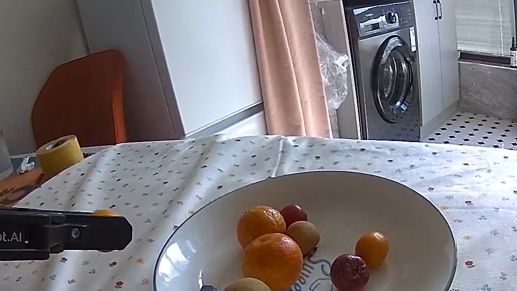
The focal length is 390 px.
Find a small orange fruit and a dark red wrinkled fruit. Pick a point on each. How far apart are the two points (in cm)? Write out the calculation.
Small orange fruit: at (271, 259), depth ≈ 26.0 cm
Dark red wrinkled fruit: at (350, 273), depth ≈ 25.0 cm
Gap in the image plane ≈ 5.3 cm
Depth gap = 26.0 - 25.0 = 1.0 cm
Distance = √(gap in the image plane² + depth gap²) = √(5.3² + 1.0²) = 5.4 cm
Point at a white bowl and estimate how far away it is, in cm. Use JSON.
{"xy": [347, 204], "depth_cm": 32.6}
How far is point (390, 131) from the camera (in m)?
1.856
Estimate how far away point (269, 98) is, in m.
1.292
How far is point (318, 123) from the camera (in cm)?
139.7
